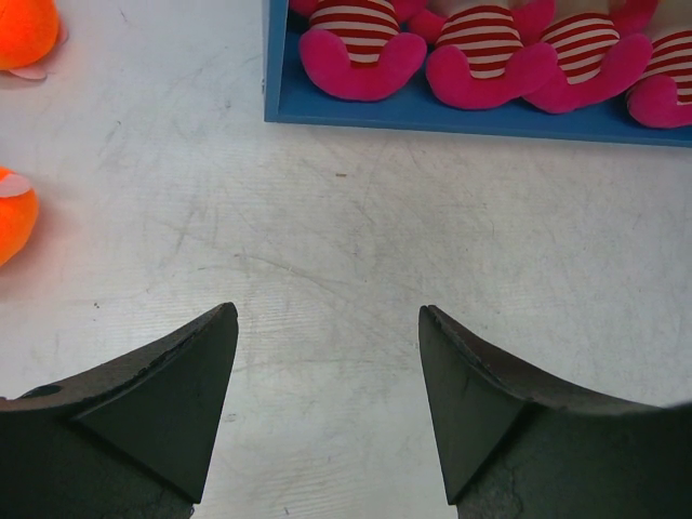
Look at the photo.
(1) Measured from the camera, is the surface at (593, 324) farther than the surface at (210, 393)? (Y/N)
Solution: Y
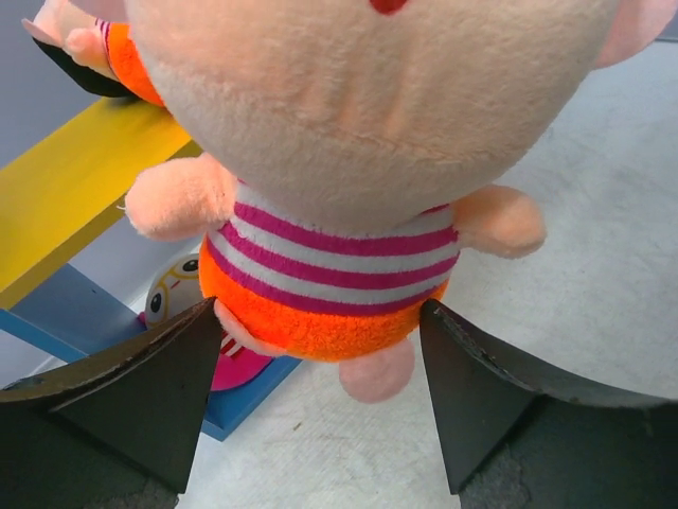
(2) Measured from the camera, is the surface at (432, 345) farther than the surface at (538, 161)? (Y/N)
Solution: N
